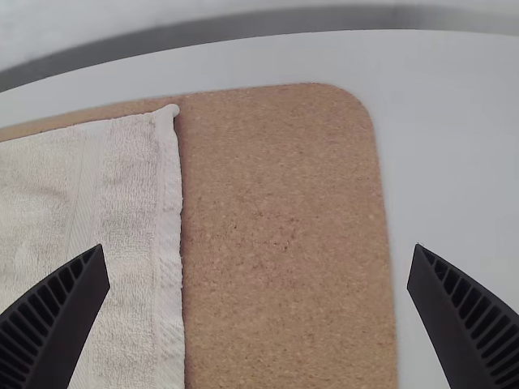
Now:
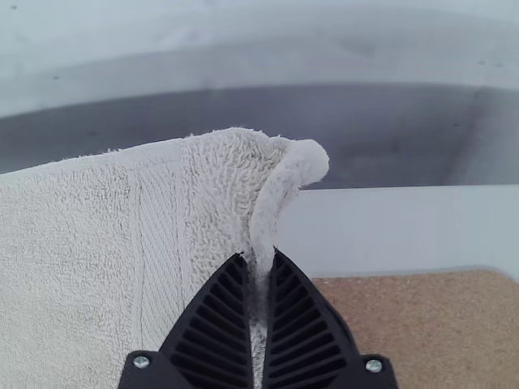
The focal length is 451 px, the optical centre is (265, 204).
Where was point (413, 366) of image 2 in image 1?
[249, 150]
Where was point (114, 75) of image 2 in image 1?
[85, 22]
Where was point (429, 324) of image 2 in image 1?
[263, 119]
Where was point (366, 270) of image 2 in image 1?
[217, 88]
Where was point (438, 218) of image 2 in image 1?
[279, 52]
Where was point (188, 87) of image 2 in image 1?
[144, 25]
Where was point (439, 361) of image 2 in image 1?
[272, 146]
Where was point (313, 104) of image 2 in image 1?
[248, 29]
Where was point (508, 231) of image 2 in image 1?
[345, 59]
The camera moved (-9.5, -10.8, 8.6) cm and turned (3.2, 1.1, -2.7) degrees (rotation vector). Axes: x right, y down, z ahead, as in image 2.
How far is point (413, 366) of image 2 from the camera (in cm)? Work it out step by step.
Match in image 1: (249, 150)
Lens distortion: too large to triangulate
Depth ≈ 21.4 cm
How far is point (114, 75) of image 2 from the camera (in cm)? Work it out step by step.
Match in image 1: (85, 22)
Lens distortion: too large to triangulate
Depth ≈ 56.0 cm
